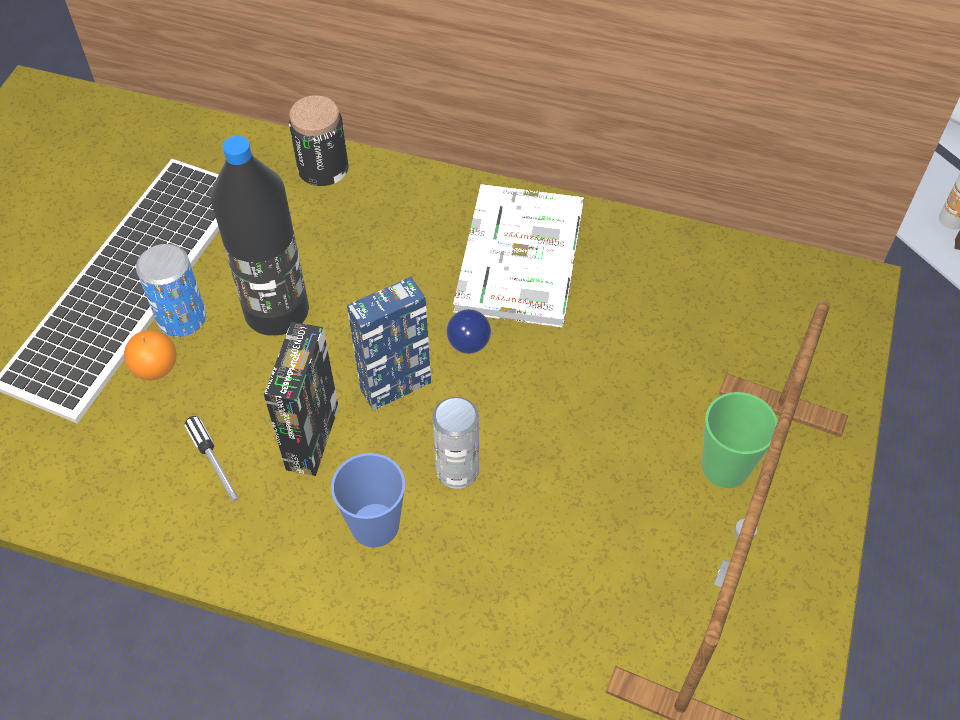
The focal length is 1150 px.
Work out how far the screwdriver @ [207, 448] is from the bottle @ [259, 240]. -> 0.9 feet
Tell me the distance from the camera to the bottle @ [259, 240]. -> 4.5 feet
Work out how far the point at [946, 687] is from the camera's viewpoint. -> 6.7 feet
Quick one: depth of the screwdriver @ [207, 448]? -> 4.7 feet
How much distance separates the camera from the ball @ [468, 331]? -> 4.8 feet
